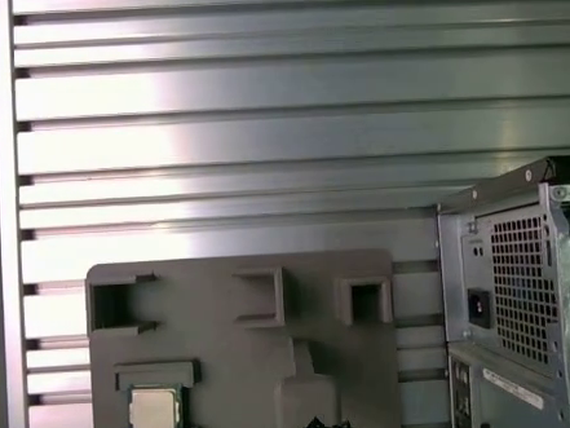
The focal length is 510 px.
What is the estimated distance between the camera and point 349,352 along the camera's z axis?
1.183 ft

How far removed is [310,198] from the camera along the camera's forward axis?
14.90 inches

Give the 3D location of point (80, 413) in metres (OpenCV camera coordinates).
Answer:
(-0.147, 0.144, 0.365)

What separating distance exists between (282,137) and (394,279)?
5.26 inches

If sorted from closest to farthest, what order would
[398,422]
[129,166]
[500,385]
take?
[500,385]
[398,422]
[129,166]

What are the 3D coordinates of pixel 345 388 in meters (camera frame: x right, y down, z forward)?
(0.044, 0.125, 0.358)

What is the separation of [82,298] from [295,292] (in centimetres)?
15.5

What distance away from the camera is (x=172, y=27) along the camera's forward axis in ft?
1.286

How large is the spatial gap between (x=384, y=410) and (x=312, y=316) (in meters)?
0.086

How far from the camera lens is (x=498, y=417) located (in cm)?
27.0

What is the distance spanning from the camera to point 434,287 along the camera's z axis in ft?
1.216

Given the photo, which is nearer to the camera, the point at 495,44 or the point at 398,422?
the point at 398,422

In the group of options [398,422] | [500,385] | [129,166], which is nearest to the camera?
[500,385]

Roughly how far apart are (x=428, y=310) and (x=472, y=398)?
0.253ft

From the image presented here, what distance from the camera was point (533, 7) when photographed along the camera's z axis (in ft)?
1.284

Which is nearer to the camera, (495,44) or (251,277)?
(251,277)

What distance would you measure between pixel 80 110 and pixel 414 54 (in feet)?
0.826

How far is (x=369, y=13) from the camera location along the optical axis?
39.2cm

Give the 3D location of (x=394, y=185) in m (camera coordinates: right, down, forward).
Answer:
(0.082, -0.021, 0.379)

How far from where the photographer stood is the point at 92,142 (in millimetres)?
384

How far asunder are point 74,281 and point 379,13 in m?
0.302

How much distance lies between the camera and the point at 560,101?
0.384 metres

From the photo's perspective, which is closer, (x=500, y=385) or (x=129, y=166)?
(x=500, y=385)
